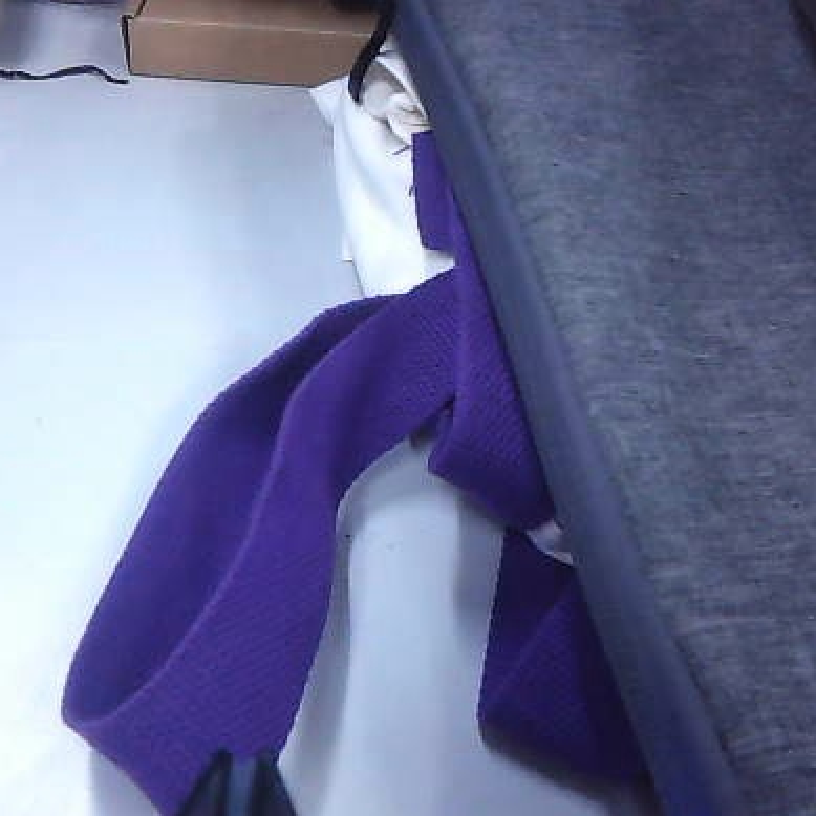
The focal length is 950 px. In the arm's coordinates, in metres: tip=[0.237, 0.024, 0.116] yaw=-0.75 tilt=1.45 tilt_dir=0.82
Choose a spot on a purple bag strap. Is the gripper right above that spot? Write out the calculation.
Purple bag strap: at (254, 571)
Where the gripper would land: below the image
Offset right in the image ≈ -0.008 m
Offset up in the image ≈ 0.087 m
Image right, in the arm's axes = (cos(yaw), sin(yaw)) = (cos(-0.75), sin(-0.75)) = (0.732, -0.682)
Image up, in the arm's axes = (-sin(yaw), cos(yaw)) = (0.682, 0.732)
Move = offset right × image right + offset up × image up = -0.008 × (0.732, -0.682) + 0.087 × (0.682, 0.732) = (0.053, 0.069) m
Goal = tip + move = (0.237, 0.024) + (0.053, 0.069) = (0.290, 0.093) m
Length of the move = √(0.053² + 0.069²) = 0.087 m
Lined up (within 0.02 m)? 0.087 ≥ 0.02, so no
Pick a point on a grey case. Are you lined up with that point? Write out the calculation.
Grey case: at (655, 315)
Where the gripper would land: below the image
Offset right in the image ≈ 0.077 m
Offset up in the image ≈ 0.124 m
Image right, in the arm's axes = (cos(yaw), sin(yaw)) = (cos(-0.75), sin(-0.75)) = (0.732, -0.682)
Image up, in the arm's axes = (-sin(yaw), cos(yaw)) = (0.682, 0.732)
Move = offset right × image right + offset up × image up = 0.077 × (0.732, -0.682) + 0.124 × (0.682, 0.732) = (0.141, 0.038) m
Goal = tip + move = (0.237, 0.024) + (0.141, 0.038) = (0.378, 0.062) m
Length of the move = √(0.141² + 0.038²) = 0.146 m
Lined up (within 0.02 m)? 0.146 ≥ 0.02, so no
